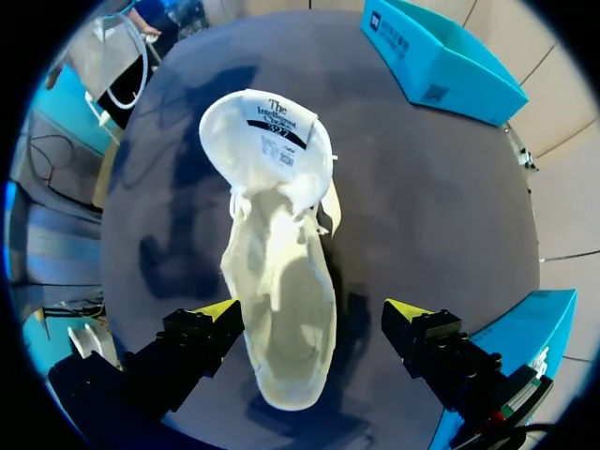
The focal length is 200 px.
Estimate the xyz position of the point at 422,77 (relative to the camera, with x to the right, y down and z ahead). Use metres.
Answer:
(0.175, -0.246, 0.208)

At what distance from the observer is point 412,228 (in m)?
0.235

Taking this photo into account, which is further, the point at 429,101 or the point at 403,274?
the point at 429,101

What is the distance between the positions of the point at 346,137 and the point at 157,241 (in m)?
0.319

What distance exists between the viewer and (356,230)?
23.4cm

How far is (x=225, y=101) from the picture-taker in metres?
0.070

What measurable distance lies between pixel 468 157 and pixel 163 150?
54.5 centimetres

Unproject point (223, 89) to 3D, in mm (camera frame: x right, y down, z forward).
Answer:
(-169, -267, 275)

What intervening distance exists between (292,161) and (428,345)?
0.387 feet

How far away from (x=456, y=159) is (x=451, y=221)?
0.378ft

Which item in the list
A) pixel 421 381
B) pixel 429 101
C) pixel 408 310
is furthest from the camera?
pixel 429 101

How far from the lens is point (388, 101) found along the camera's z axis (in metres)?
0.270

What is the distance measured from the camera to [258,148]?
11.0cm

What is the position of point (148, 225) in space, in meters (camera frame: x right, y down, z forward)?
(-0.260, -0.008, 0.233)

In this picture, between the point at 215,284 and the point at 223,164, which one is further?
the point at 215,284

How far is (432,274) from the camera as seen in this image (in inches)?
8.85

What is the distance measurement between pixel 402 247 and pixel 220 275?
231 mm

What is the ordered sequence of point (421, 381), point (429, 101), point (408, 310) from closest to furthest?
1. point (408, 310)
2. point (421, 381)
3. point (429, 101)

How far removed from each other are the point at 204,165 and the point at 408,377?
16.82 inches

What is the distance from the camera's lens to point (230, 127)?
0.086 m

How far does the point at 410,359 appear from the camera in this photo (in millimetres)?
69

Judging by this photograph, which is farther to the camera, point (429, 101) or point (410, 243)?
point (429, 101)

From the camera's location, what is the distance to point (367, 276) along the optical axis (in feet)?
0.738
